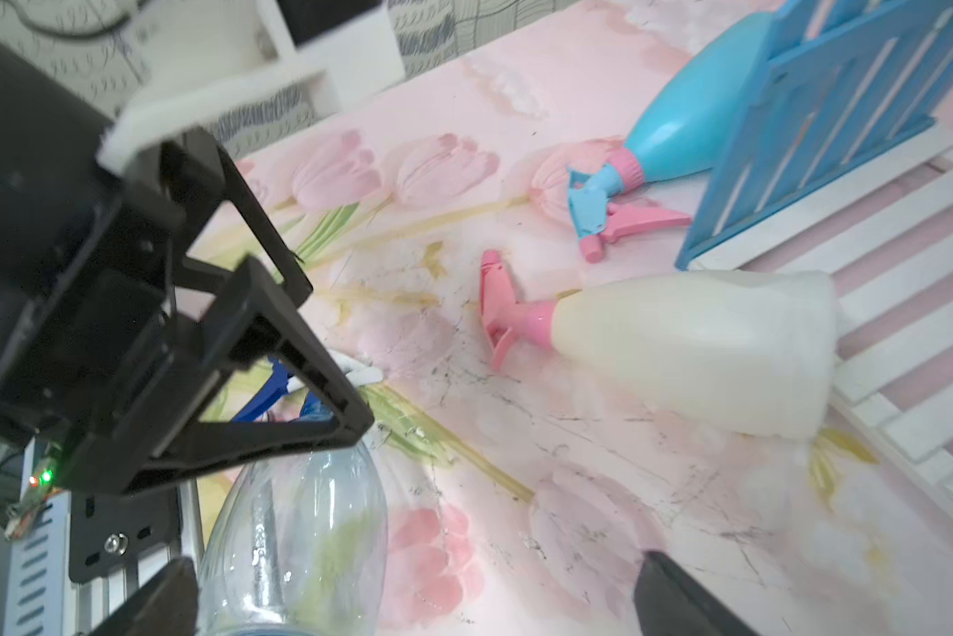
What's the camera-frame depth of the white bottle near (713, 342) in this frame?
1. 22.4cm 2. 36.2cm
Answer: 1. 22.4cm
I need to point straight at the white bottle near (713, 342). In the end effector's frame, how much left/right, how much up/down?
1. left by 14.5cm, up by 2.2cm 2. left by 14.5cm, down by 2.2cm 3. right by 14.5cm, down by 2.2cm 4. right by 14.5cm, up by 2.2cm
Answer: 3. right by 14.5cm, down by 2.2cm
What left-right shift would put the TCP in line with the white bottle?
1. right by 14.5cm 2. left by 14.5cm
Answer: 1. right by 14.5cm
